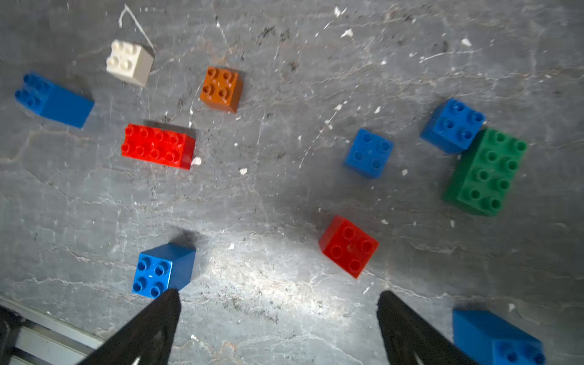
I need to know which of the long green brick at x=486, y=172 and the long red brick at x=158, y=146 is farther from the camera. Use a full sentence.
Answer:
Of the two, the long green brick at x=486, y=172 and the long red brick at x=158, y=146, the farther is the long red brick.
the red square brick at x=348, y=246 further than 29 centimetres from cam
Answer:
No
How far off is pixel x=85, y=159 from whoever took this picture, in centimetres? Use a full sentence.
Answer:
Pixel x=85, y=159 appears at a camera distance of 23.0 centimetres.
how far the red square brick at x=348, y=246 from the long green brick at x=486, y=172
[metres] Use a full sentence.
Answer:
The straight-line distance between the red square brick at x=348, y=246 and the long green brick at x=486, y=172 is 0.127 metres.
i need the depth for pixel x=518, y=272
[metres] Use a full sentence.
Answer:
Seen from the camera, pixel x=518, y=272 lies at a depth of 0.178 metres.
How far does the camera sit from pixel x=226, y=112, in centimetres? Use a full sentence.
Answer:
In camera coordinates, pixel x=226, y=112 has a depth of 21.6 centimetres.
